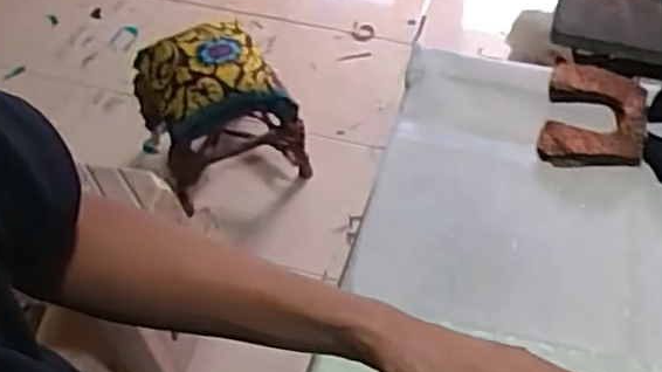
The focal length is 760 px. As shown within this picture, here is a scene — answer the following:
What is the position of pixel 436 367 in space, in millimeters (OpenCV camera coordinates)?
(60, 103, 429)

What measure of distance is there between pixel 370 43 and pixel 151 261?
195.8 centimetres

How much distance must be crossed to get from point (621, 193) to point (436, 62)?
32.0cm

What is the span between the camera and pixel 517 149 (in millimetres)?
1000

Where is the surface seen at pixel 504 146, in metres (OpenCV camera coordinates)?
(0.230, -0.052, 1.002)

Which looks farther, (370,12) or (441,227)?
(370,12)

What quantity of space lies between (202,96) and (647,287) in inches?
39.42

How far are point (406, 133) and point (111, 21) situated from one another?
57.00 inches

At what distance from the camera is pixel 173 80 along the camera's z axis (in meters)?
1.62

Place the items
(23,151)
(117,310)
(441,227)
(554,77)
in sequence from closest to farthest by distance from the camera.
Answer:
1. (23,151)
2. (117,310)
3. (441,227)
4. (554,77)

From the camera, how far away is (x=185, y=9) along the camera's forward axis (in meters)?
2.23

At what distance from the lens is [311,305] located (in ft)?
1.50

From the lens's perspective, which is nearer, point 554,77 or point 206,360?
point 554,77

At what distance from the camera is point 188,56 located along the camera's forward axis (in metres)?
1.62

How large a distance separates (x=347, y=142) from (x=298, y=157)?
0.17 meters

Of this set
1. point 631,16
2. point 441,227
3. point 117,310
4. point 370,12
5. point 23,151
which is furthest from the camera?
point 370,12

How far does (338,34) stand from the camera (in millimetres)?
2354

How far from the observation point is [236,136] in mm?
1844

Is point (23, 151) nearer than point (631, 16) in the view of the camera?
Yes

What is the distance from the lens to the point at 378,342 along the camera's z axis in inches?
17.36

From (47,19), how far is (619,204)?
5.804ft

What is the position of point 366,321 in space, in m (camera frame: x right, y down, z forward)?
(0.021, 0.079, 0.443)

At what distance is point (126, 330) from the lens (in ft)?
4.74
